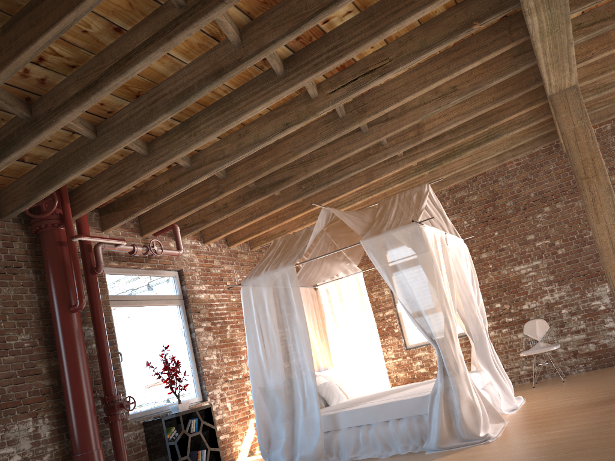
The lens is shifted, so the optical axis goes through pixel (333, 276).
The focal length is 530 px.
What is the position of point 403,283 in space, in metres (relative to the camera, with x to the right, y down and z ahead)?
(0.69, 0.07, 5.26)

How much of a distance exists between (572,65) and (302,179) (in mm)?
3087

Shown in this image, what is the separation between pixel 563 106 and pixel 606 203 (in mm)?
1094

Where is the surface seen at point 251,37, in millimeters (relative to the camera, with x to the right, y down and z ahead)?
(-609, -1742, 3863)

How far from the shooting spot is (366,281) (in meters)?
9.19

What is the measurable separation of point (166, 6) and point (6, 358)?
3.44 m

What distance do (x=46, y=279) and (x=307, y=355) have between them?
8.88 feet

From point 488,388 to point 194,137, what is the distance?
422 cm

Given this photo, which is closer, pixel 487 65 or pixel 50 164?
pixel 50 164

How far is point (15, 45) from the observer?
3.20 meters

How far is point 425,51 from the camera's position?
4482 mm

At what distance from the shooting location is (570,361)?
7.69 metres

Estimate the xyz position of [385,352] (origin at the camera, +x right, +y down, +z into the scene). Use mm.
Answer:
(878, 1296, 8990)

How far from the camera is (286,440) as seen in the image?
5.56 meters

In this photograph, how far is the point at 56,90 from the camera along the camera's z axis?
3934 mm

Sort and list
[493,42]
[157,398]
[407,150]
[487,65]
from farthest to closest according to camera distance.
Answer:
[407,150] → [157,398] → [487,65] → [493,42]

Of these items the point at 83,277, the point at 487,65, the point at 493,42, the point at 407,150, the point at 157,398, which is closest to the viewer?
the point at 493,42

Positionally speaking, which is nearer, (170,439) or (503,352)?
(170,439)

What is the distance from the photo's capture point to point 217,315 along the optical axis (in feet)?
25.0

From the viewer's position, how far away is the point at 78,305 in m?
5.15

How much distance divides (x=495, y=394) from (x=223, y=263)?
4337 mm

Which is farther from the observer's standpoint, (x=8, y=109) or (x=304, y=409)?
(x=304, y=409)

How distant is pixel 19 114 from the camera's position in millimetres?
3977
